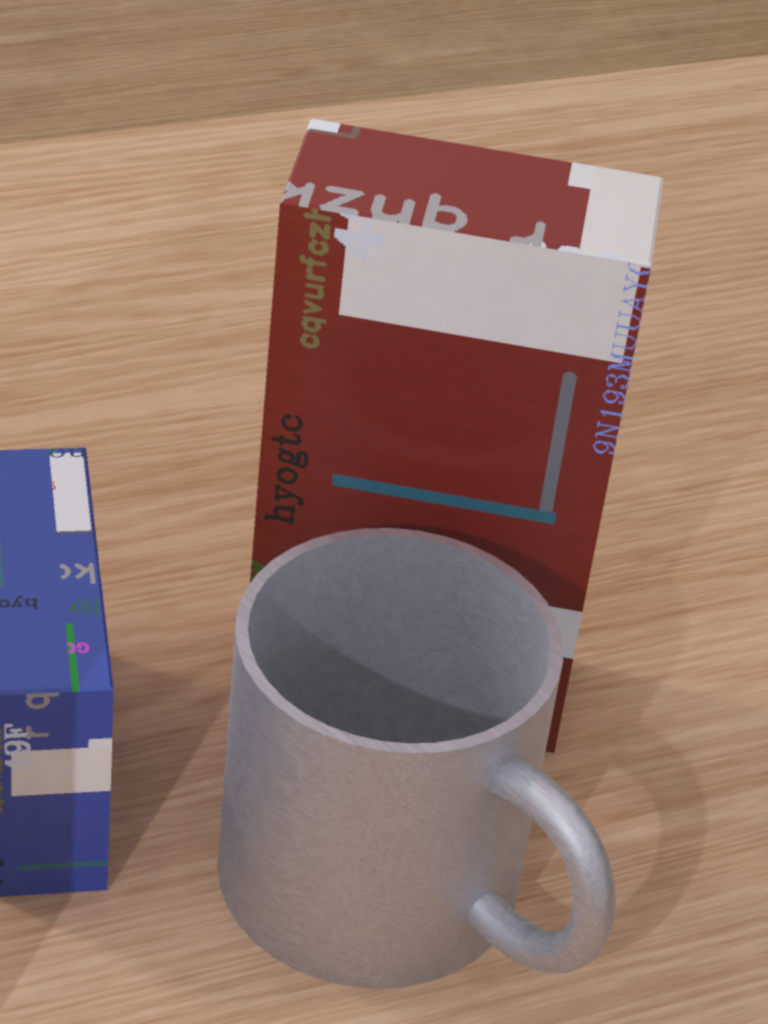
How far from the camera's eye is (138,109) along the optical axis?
88.36 inches

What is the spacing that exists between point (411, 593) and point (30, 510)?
0.098 meters

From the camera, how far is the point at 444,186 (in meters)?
0.571

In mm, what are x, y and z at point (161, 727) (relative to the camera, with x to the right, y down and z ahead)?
(-60, 59, 652)

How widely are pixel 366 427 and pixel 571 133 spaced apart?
1.148 ft

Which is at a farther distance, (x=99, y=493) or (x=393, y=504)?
(x=99, y=493)

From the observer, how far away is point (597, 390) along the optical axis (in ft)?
1.900

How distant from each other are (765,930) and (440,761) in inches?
4.93

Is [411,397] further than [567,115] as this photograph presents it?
No

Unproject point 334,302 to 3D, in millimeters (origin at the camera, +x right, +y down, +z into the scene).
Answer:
(-12, -50, 576)

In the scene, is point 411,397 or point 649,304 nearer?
point 411,397

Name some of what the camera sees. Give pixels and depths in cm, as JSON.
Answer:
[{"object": "mug", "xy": [394, 818], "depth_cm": 55.1}]

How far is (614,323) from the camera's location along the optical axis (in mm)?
566

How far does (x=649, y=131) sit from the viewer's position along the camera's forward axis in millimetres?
923

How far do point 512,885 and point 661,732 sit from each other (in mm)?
91

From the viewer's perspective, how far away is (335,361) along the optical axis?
58.6 cm

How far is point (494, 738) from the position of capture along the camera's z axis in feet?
1.782

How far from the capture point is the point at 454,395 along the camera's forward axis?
1.926 ft
